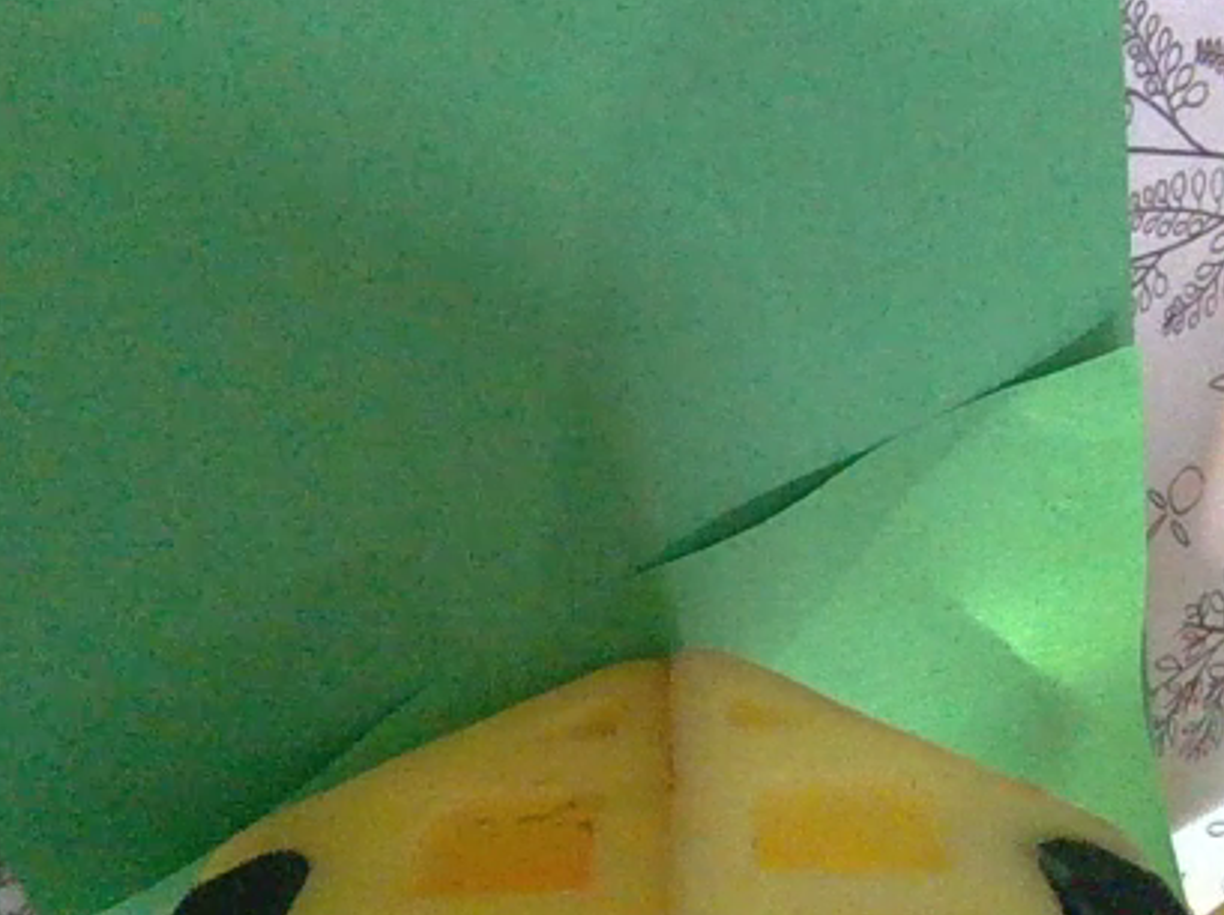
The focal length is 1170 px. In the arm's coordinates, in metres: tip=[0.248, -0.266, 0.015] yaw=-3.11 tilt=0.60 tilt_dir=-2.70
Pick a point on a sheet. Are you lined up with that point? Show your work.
Sheet: pixel (372, 165)
Going straight down, the gripper lands at: (665, 708)
Offset right in the picture ≈ -0.022 m
Offset up in the picture ≈ 0.046 m
Picture right, in the arm's axes = (cos(yaw), sin(yaw)) = (cos(-3.11), sin(-3.11)) = (-1.000, -0.032)
Picture up, in the arm's axes = (-sin(yaw), cos(yaw)) = (0.032, -1.000)
Move = offset right × picture right + offset up × picture up = -0.022 × (-1.000, -0.032) + 0.046 × (0.032, -1.000) = (0.023, -0.045) m
Goal = tip + move = (0.248, -0.266) + (0.023, -0.045) = (0.271, -0.311) m
Distance to move = √(0.023² + (-0.045)²) = 0.051 m
Lined up (within 0.02 m)? 0.051 ≥ 0.02, so no
